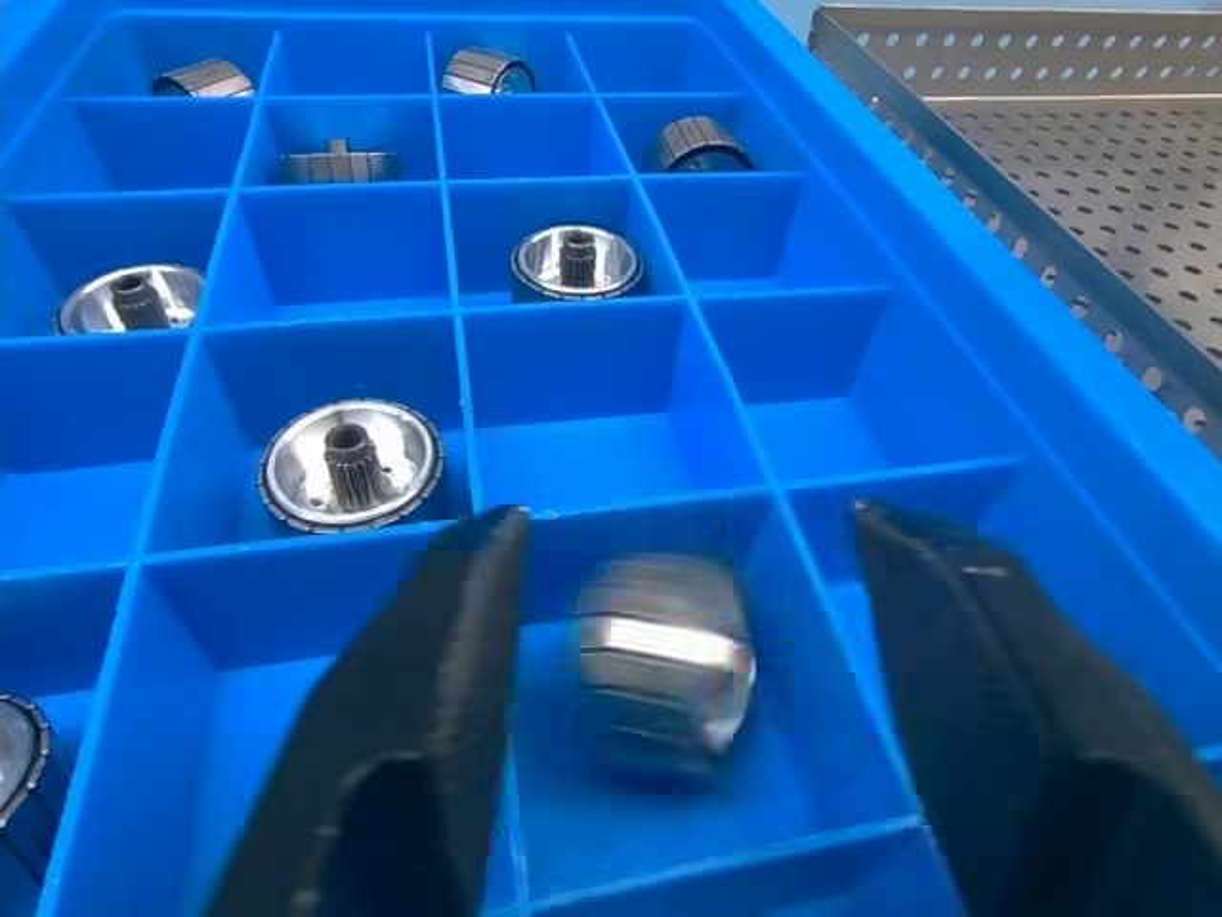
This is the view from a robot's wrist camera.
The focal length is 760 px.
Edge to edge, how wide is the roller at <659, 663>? Approximately 0.03 meters.
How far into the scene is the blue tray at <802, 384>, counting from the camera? That's 0.19 meters.
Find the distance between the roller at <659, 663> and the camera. Looks like 0.12 meters.
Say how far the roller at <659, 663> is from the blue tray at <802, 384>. Best guess: 0.10 meters.
